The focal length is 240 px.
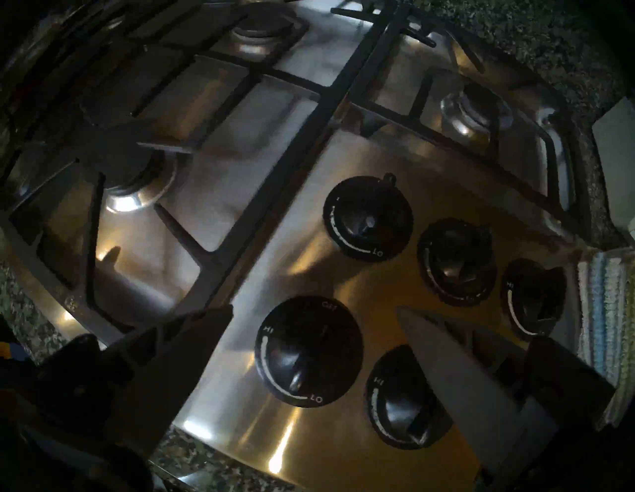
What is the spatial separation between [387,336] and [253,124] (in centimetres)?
21.8

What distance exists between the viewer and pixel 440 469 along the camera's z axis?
13.0 cm

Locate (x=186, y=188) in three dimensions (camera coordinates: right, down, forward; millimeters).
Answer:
(-109, -47, 200)

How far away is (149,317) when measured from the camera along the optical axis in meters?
0.17

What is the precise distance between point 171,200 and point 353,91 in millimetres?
178

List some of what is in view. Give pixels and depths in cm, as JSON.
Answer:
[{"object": "black knobs", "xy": [309, 350], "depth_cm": 13.8}]

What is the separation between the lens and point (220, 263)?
14.1cm

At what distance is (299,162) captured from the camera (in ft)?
0.55

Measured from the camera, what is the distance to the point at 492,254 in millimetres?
175

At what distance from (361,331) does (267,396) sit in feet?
0.23

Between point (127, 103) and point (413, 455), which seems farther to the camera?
point (127, 103)

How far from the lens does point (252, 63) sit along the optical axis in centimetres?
19.3

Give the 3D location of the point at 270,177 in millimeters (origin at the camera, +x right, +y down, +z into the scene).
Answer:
(-29, -45, 161)

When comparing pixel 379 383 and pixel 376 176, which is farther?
pixel 376 176

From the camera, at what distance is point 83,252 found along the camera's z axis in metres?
0.13

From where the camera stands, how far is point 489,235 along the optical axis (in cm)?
15.0

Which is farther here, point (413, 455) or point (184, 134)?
point (184, 134)

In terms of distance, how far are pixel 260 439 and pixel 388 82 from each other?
31.0 cm
